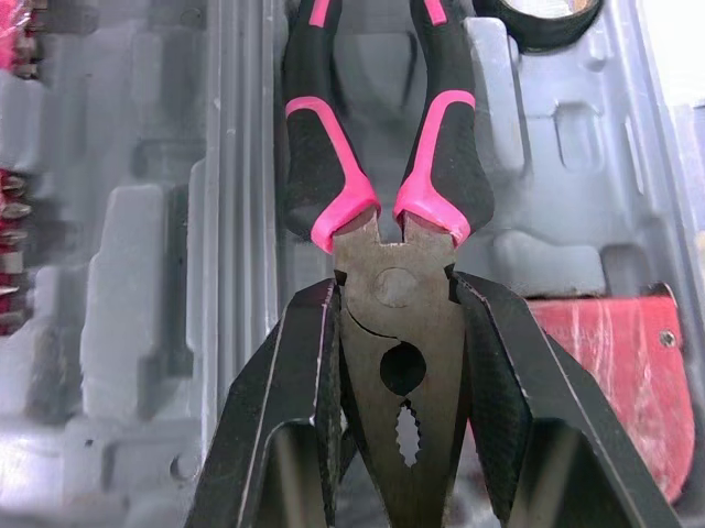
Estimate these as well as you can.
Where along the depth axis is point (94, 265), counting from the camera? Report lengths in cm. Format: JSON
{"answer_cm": 12.4}
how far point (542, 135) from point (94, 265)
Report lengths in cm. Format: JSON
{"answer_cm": 13.9}
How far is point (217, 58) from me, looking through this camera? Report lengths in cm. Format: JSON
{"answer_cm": 13.2}
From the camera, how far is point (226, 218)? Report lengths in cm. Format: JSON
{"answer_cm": 12.3}
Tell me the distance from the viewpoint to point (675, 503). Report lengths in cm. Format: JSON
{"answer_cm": 11.3}
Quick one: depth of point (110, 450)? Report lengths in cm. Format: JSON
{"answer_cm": 12.0}
